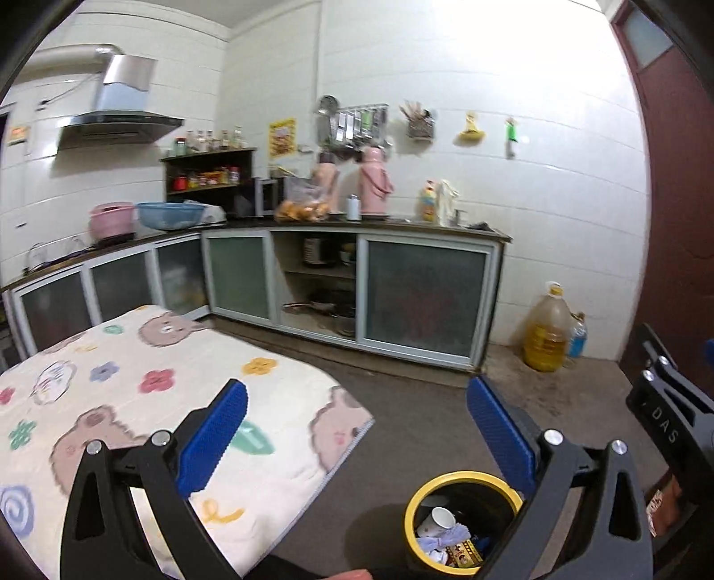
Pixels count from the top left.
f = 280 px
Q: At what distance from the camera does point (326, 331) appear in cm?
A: approximately 154 centimeters
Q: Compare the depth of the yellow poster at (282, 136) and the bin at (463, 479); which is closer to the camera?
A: the bin
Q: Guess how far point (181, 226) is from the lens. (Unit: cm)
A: approximately 146 centimeters
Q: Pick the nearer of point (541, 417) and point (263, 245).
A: point (541, 417)
